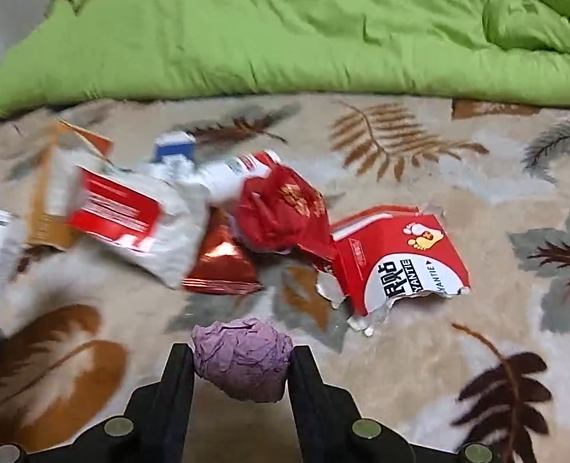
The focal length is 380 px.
**Question:** how far away is point [472, 253] from point [464, 177]
a: 0.079 metres
b: 0.042 metres
**Answer:** a

**Question:** Report the depth value at point [205, 28].
a: 0.248 metres
b: 0.457 metres
c: 0.135 metres
d: 0.842 metres
**Answer:** b

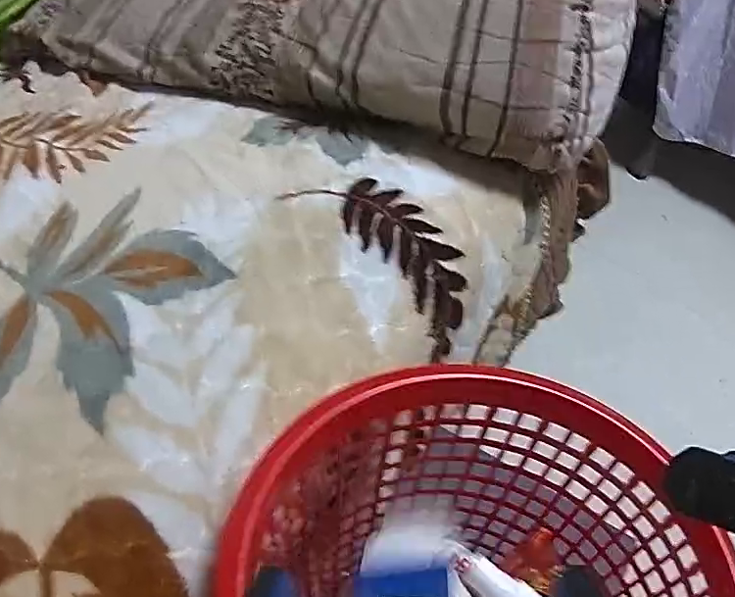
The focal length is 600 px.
**Question:** how far away is point [418, 348] from point [695, 41]
a: 2.814 metres
b: 1.506 metres
**Answer:** b

**Question:** Report the depth value at point [371, 52].
a: 0.417 metres
b: 0.858 metres
**Answer:** a

